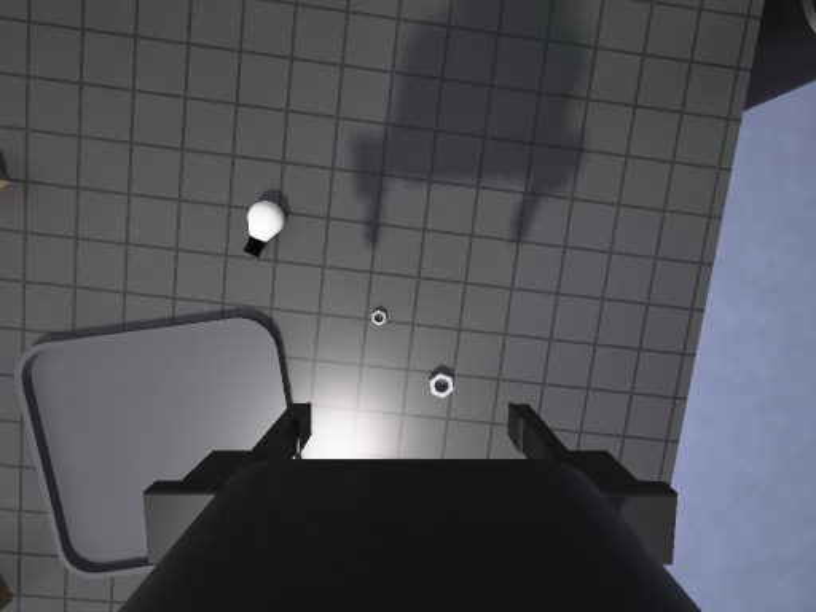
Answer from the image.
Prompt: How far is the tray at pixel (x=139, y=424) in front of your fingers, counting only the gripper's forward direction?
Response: Roughly 0.118 m.

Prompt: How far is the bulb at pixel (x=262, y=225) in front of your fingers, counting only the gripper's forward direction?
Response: Roughly 0.102 m.

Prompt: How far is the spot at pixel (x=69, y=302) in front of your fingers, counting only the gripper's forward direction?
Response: Roughly 0.119 m.

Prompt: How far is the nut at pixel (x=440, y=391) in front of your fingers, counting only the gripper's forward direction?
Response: Roughly 0.124 m.

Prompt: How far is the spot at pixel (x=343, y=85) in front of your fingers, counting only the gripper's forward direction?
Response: Roughly 0.126 m.

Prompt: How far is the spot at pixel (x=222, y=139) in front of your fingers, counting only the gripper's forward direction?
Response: Roughly 0.123 m.

